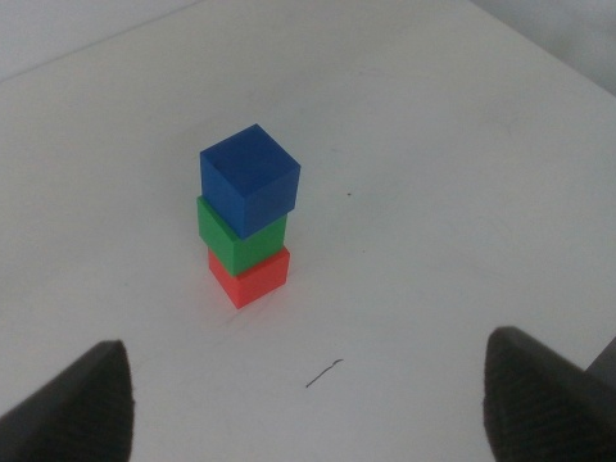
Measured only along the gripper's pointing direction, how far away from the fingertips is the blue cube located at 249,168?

29 centimetres

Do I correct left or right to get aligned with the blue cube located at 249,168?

Left

